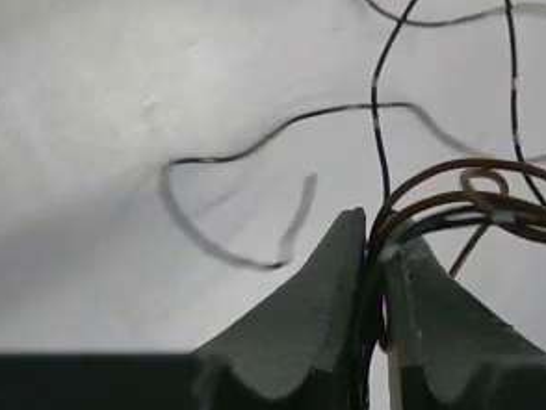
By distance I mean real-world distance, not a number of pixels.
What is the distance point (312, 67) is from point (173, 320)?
8.6 cm

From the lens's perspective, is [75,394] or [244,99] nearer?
[75,394]

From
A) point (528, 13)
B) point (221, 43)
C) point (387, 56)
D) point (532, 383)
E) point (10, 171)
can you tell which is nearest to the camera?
point (532, 383)

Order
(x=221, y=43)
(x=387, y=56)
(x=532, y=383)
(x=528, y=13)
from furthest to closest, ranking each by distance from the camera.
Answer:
(x=528, y=13)
(x=387, y=56)
(x=221, y=43)
(x=532, y=383)

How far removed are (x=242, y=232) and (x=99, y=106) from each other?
2.16 inches

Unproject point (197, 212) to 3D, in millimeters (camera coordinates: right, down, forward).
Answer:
(-21, 2, 216)

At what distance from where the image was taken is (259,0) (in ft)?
0.715

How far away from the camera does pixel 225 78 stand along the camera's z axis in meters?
0.216

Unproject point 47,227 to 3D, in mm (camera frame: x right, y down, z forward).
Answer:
(-57, 5, 199)

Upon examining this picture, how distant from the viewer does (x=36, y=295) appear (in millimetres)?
200

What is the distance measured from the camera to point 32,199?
197mm

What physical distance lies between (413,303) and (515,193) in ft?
0.625

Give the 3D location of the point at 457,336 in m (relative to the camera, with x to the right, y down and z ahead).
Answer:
(0.021, 0.015, 0.082)

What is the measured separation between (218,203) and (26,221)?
5.1 cm

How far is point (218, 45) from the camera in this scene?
0.214m

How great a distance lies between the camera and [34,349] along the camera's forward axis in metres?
0.201

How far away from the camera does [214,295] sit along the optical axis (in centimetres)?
22.1

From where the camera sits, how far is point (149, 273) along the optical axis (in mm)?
212

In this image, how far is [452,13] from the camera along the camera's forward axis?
24.9 centimetres

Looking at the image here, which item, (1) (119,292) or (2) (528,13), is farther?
(2) (528,13)

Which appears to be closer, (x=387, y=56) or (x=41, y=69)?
(x=41, y=69)

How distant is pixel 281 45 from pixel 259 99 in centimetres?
1.8

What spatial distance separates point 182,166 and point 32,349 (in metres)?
0.061
